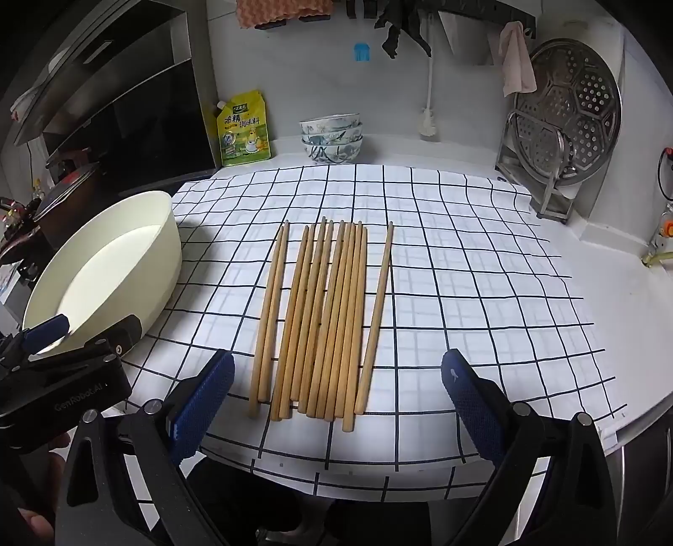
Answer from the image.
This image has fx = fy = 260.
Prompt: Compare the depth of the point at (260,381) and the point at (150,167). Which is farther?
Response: The point at (150,167).

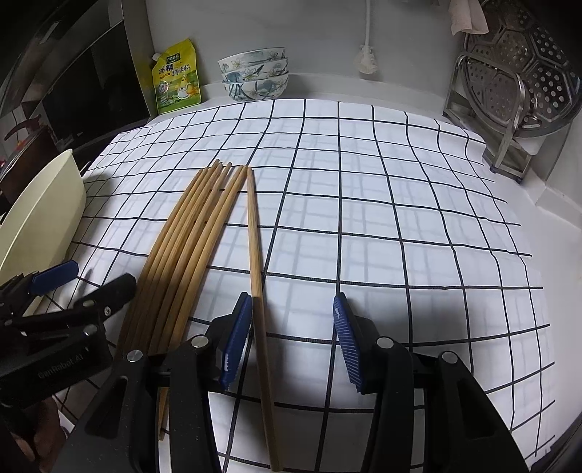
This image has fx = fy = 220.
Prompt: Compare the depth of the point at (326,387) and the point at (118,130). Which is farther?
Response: The point at (118,130).

